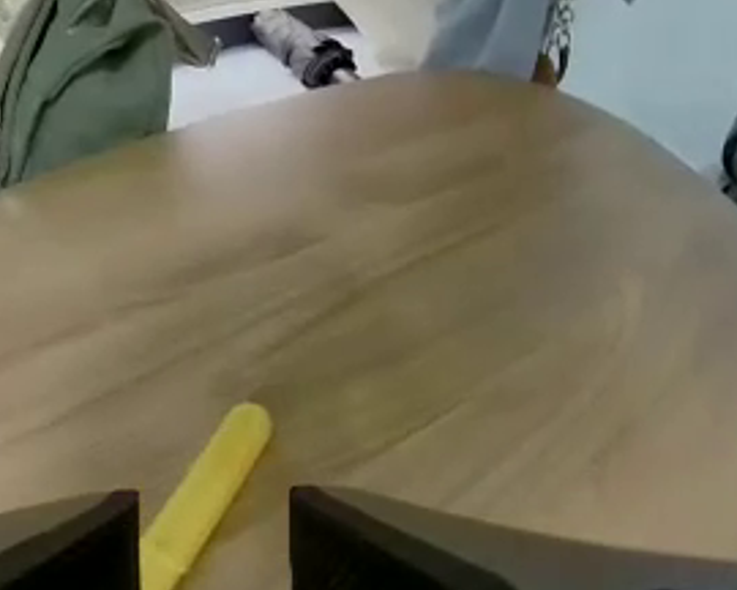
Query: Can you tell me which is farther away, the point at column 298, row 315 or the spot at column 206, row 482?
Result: The point at column 298, row 315.
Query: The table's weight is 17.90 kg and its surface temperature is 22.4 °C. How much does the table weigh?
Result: The table weighs 17.90 kg.
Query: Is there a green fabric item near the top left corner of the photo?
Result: Yes, there is.
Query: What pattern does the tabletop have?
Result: The tabletop has a wood-grain pattern with streaks running across it.
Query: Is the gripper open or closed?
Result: It is open.
